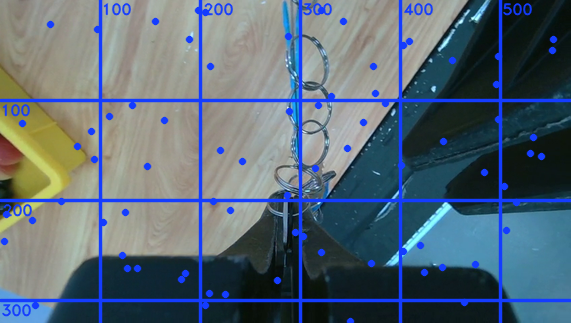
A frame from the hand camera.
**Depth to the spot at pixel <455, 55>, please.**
roughly 27.5 cm

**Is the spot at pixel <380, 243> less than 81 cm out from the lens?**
yes

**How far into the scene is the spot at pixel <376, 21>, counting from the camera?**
roughly 26.9 cm

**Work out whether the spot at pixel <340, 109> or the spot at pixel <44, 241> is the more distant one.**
the spot at pixel <44, 241>

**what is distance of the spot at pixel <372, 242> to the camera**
roughly 37.3 cm

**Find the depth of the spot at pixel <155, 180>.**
roughly 36.3 cm

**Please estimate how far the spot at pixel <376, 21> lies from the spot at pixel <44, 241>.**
roughly 52.9 cm

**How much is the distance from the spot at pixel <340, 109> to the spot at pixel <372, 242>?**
roughly 17.9 cm

